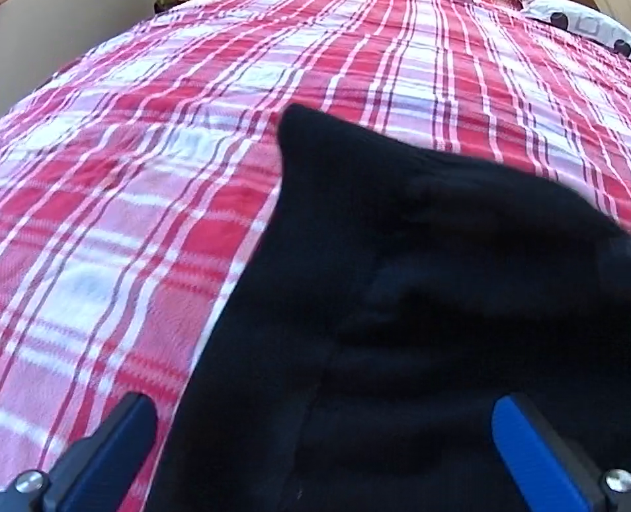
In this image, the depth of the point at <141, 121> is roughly 324 millimetres.
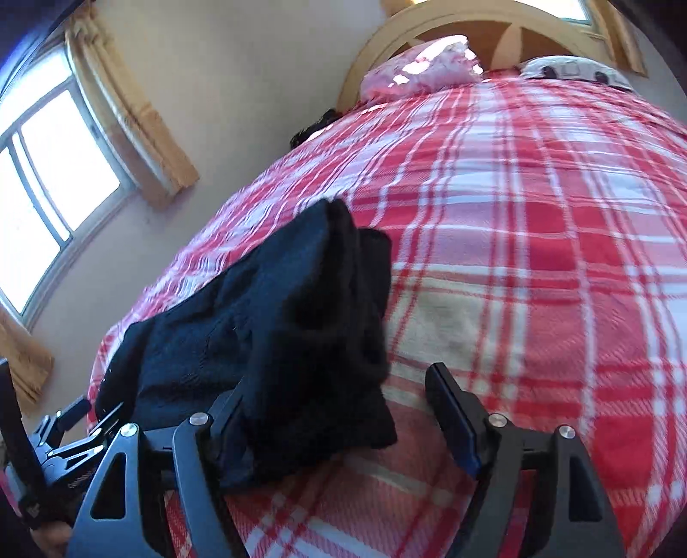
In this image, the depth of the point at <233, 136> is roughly 1351 millimetres.
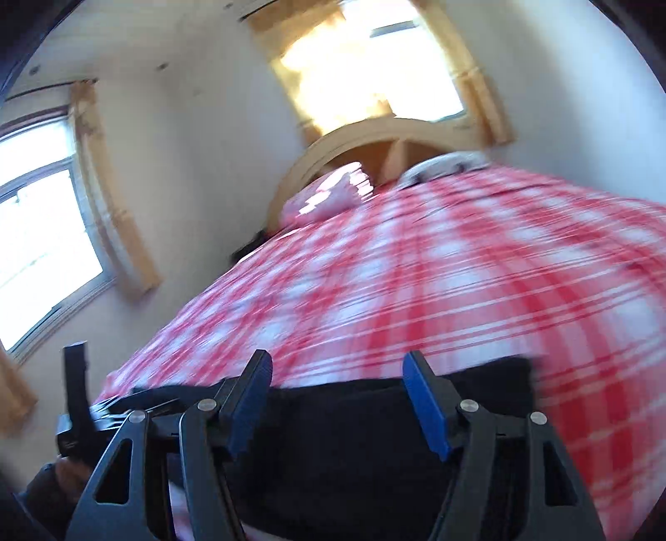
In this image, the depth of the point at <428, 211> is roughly 753 millimetres.
